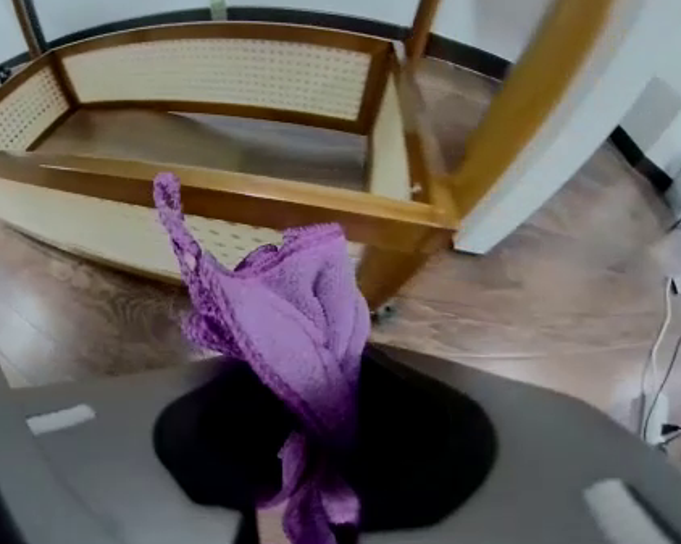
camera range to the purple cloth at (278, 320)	8.1 cm
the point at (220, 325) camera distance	7.9 cm
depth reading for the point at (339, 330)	9.3 cm
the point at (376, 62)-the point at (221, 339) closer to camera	The point at (221, 339)
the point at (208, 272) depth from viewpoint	7.5 cm
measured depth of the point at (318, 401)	8.5 cm
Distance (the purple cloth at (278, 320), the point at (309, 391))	2.8 cm
